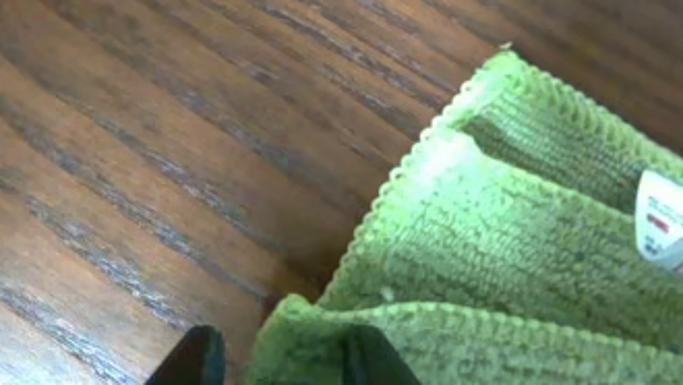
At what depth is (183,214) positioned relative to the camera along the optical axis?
11.8cm

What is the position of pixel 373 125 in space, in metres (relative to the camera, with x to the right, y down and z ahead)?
(0.006, -0.012, 0.124)

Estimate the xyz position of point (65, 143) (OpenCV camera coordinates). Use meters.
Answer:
(-0.050, -0.009, 0.117)

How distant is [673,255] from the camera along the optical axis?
11.4cm

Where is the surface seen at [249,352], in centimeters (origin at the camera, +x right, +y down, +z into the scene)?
(-1.6, 2.7, 11.7)

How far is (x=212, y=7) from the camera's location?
0.123 m

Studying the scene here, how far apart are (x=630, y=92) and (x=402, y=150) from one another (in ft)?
0.148

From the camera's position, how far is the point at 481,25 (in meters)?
0.129

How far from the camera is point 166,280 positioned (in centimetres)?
11.7

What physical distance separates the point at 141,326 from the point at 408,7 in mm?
76

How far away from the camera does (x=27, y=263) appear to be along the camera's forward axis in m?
0.114

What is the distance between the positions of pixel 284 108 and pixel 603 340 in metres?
0.065

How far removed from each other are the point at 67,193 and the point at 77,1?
3.7 cm

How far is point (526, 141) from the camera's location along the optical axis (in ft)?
0.391

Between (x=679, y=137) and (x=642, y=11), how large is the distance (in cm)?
2.5

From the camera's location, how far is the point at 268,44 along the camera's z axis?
124mm

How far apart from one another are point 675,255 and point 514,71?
4.0cm

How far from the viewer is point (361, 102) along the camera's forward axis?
0.408 ft
